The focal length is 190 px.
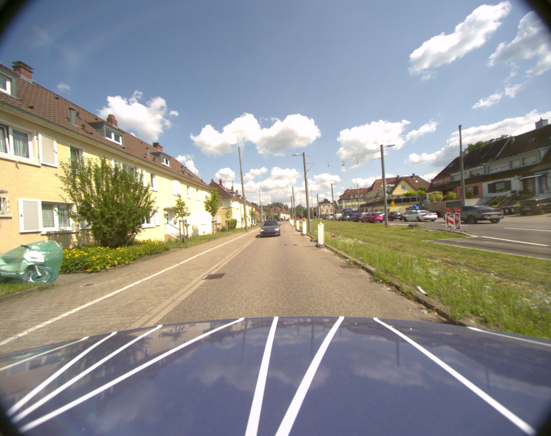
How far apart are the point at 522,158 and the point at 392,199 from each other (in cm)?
2153

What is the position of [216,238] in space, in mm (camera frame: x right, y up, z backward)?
(-5654, -1693, -18119)

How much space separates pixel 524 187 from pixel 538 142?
6.42m

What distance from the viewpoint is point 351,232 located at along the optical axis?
1845 cm

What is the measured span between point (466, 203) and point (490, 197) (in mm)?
3245

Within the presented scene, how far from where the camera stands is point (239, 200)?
4315 cm

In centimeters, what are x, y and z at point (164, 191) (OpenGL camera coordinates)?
(-968, 244, -1668)

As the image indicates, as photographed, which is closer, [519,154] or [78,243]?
[78,243]

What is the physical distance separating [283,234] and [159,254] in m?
11.4

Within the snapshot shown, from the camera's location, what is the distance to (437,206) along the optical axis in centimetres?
3107

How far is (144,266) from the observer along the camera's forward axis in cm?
797

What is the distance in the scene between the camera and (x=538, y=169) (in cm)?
2237

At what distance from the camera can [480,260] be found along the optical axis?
6.29 metres

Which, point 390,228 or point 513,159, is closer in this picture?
point 390,228

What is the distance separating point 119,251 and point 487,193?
43129mm

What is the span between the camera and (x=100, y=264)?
6.78 m

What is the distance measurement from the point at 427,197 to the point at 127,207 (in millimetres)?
49859

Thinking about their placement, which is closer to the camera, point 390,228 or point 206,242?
point 206,242

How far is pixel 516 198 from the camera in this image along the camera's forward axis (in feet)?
79.7

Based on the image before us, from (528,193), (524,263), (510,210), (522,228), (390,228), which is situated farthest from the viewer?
(528,193)

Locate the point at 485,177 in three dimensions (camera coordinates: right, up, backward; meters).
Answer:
(31.06, 6.36, -28.81)

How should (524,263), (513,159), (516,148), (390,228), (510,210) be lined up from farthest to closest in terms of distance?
(516,148) → (513,159) → (510,210) → (390,228) → (524,263)

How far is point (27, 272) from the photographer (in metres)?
5.34
